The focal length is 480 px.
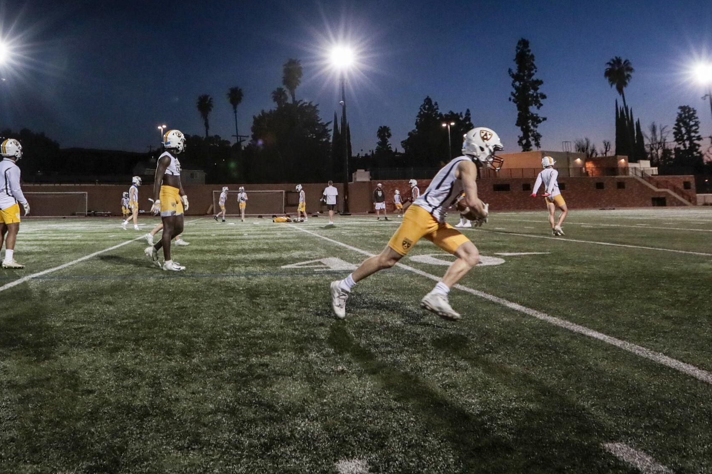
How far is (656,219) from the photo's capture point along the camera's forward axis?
21.9 m

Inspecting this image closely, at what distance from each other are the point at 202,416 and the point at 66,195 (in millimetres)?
45436

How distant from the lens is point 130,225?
80.4ft

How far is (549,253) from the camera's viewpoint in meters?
9.16

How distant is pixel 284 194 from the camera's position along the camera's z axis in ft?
141

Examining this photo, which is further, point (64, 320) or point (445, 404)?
point (64, 320)

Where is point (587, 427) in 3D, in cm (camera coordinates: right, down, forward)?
(104, 86, 221)

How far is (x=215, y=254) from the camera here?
9.72 meters

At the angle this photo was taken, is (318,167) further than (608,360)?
Yes

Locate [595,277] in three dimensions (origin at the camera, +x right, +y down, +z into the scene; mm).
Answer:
(3150, 533, 6422)

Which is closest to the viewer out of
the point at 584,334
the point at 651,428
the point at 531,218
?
the point at 651,428

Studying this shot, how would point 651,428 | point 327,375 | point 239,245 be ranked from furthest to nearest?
point 239,245
point 327,375
point 651,428

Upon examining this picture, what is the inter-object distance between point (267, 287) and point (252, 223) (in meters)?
19.0

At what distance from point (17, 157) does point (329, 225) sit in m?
14.2

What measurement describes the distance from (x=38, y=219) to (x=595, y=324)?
1489 inches

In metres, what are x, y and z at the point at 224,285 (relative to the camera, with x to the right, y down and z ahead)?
(-1.69, 0.62, 6.07)

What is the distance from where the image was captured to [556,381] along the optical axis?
9.13ft

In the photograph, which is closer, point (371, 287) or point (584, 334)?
point (584, 334)

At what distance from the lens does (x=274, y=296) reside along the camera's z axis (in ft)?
17.6

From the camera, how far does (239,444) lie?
205 centimetres

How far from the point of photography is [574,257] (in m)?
8.56

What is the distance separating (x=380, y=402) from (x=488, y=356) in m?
1.07

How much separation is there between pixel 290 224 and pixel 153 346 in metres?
21.4
